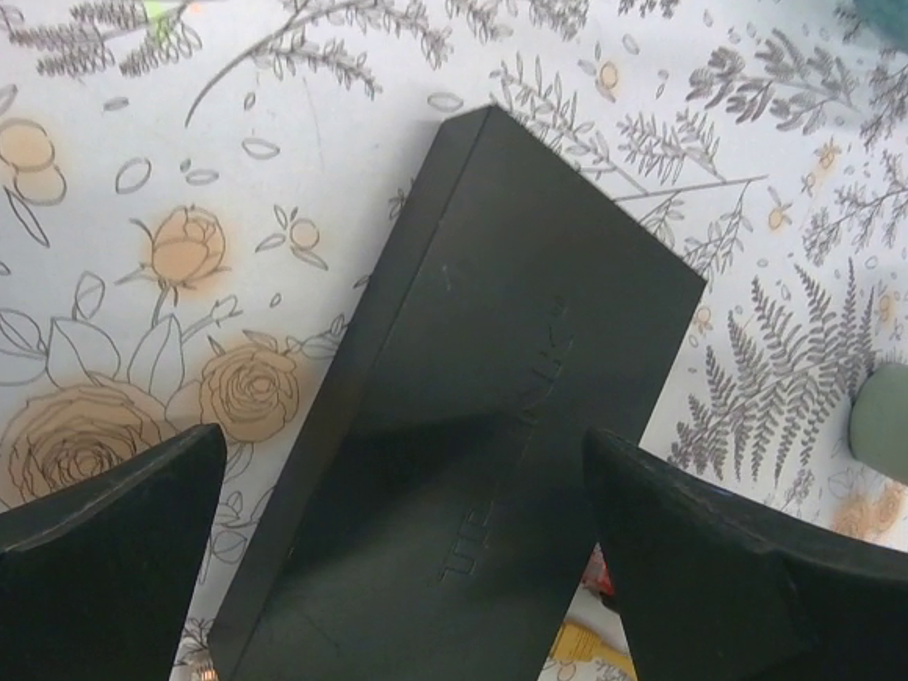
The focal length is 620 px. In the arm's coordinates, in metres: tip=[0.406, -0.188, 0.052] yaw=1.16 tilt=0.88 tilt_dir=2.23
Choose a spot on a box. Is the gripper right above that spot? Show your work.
Box: at (498, 379)
Where the gripper would land: (392, 437)
Offset right in the picture ≈ 0.032 m
Offset up in the picture ≈ 0.013 m
Picture right, in the arm's axes = (cos(yaw), sin(yaw)) = (cos(1.16), sin(1.16)) = (0.399, 0.917)
Picture up, in the arm's axes = (-sin(yaw), cos(yaw)) = (-0.917, 0.399)
Move = offset right × picture right + offset up × picture up = 0.032 × (0.399, 0.917) + 0.013 × (-0.917, 0.399) = (0.001, 0.035) m
Target = tip + move = (0.406, -0.188) + (0.001, 0.035) = (0.407, -0.153) m
Length of the move = √(0.001² + 0.035²) = 0.035 m
Lined up (within 0.02 m)? 0.035 ≥ 0.02, so no
